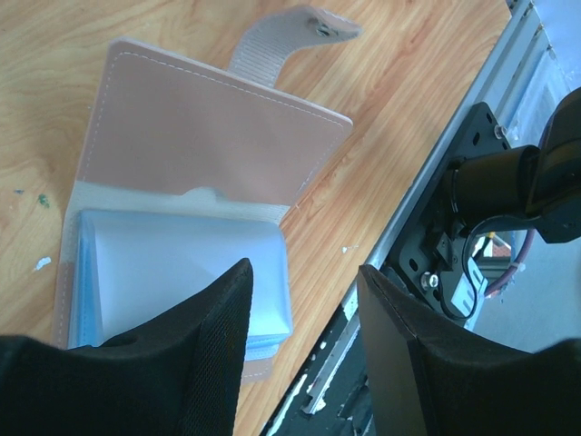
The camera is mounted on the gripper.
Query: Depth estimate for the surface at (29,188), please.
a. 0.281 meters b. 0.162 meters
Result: b.
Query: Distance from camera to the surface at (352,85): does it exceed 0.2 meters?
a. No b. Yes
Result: b.
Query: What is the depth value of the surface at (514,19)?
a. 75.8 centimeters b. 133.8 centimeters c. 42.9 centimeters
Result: c.
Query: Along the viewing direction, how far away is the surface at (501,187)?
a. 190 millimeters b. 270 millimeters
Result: b.
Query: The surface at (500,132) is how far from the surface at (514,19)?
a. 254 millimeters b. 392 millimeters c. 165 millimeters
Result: c.
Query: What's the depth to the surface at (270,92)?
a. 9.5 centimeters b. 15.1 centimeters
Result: b.
